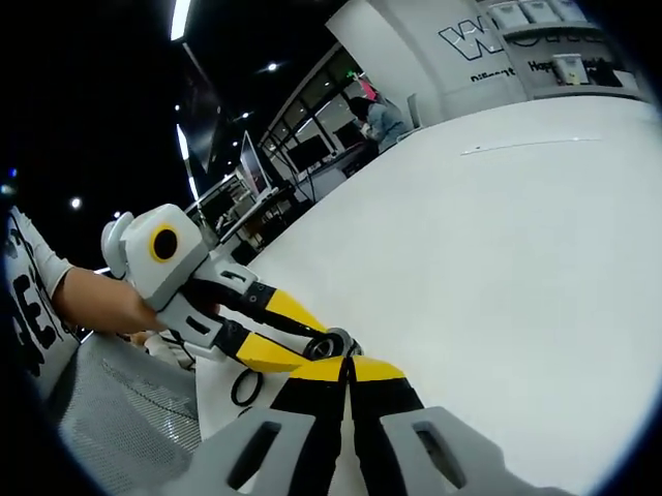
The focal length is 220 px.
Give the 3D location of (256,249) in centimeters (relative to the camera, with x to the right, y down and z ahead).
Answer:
(-140.7, -8.0, 345.8)

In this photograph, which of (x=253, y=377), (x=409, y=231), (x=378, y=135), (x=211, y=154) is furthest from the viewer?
(x=378, y=135)

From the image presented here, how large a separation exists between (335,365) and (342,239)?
0.250 metres

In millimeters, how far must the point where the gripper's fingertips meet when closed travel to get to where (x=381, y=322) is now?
42

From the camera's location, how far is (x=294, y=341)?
0.642 ft

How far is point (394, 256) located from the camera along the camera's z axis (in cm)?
21.6

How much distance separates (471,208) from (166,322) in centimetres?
30.6

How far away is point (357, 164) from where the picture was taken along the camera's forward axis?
6.810ft

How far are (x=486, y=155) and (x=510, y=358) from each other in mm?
336

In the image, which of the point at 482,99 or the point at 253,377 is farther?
the point at 482,99

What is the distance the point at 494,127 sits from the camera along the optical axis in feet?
1.233

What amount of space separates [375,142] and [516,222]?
2194 millimetres

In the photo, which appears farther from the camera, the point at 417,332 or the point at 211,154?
the point at 211,154

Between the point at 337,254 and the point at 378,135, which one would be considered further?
the point at 378,135

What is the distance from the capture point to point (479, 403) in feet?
0.231

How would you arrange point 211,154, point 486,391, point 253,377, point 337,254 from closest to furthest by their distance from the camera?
point 486,391, point 253,377, point 337,254, point 211,154

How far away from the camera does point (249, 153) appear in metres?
0.702

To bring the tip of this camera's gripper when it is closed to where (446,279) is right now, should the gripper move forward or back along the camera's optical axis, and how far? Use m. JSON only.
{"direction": "forward", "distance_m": 0.026}

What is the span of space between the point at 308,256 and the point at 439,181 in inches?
9.53

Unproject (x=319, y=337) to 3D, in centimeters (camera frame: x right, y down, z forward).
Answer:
(-1.5, 5.9, 14.8)

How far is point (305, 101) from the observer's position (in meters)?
3.418

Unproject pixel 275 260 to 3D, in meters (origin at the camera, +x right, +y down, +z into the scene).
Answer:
(-0.137, 0.014, 0.448)

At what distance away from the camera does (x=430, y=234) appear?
0.210 m

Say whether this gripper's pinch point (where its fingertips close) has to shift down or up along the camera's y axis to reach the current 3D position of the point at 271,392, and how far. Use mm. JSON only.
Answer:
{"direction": "down", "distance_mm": 56}

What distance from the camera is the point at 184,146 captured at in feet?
8.028

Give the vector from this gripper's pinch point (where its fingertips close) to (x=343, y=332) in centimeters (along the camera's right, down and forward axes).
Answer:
(-0.2, -0.8, 1.8)

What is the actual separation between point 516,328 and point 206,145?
3.200ft
